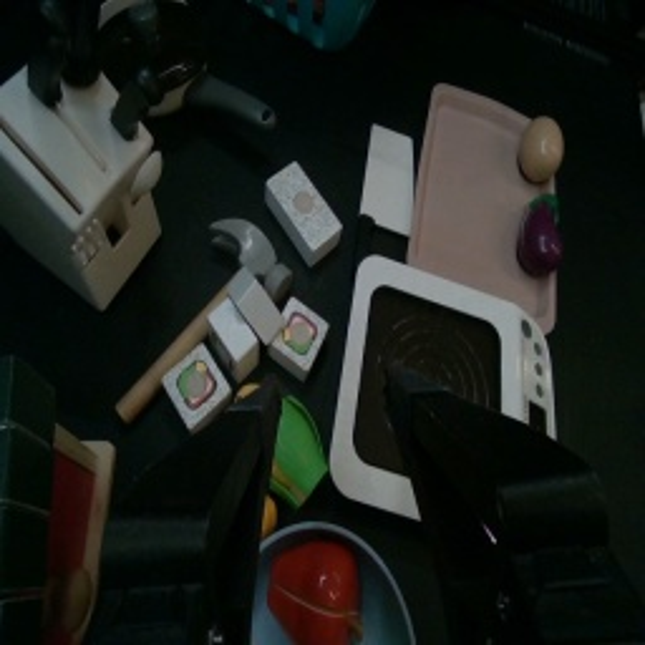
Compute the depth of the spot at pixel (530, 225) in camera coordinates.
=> 381 mm
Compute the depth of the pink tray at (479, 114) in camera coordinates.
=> 456 mm
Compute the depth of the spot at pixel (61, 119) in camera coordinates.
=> 235 mm
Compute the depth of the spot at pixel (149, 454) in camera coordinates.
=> 295 mm
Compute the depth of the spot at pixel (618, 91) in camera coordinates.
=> 510 mm
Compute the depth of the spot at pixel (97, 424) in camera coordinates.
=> 297 mm
